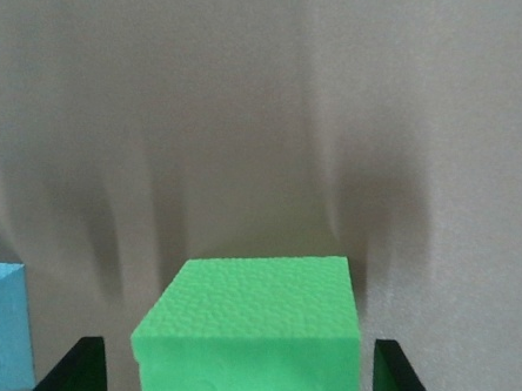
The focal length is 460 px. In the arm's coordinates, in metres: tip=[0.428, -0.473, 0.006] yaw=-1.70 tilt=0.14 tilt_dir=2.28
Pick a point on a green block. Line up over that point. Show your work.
Green block: at (246, 358)
Where the gripper would land: (239, 364)
Error right in the image ≈ 0.010 m
Error up in the image ≈ 0.031 m
Image right, in the arm's axes = (cos(yaw), sin(yaw)) = (cos(-1.70), sin(-1.70)) = (-0.129, -0.992)
Image up, in the arm's axes = (-sin(yaw), cos(yaw)) = (0.992, -0.129)
Move = error right × image right + error up × image up = 0.010 × (-0.129, -0.992) + 0.031 × (0.992, -0.129) = (0.029, -0.014) m
Target = tip + move = (0.428, -0.473) + (0.029, -0.014) = (0.457, -0.487) m
Length of the move = √(0.029² + (-0.014)²) = 0.032 m
Lined up before moving (within 0.02 m)? 0.032 ≥ 0.02, so no
